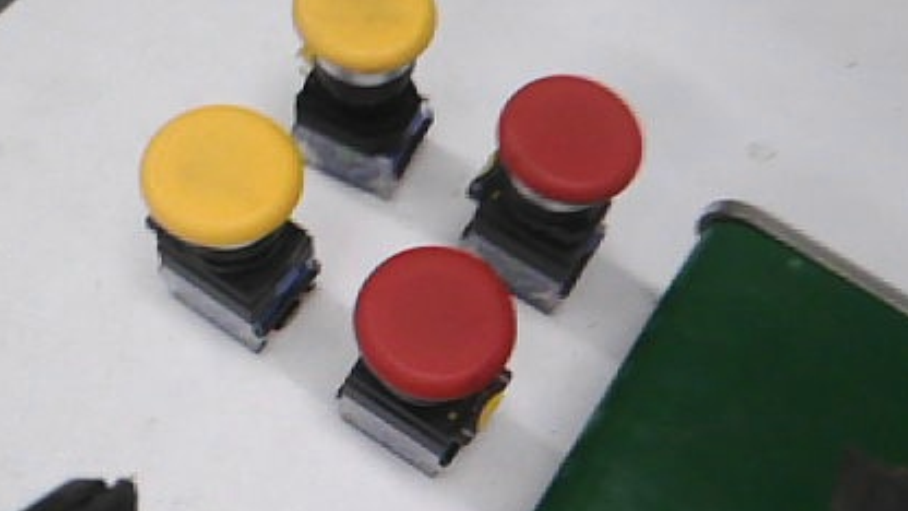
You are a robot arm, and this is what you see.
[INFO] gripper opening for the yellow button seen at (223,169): 3.7 centimeters
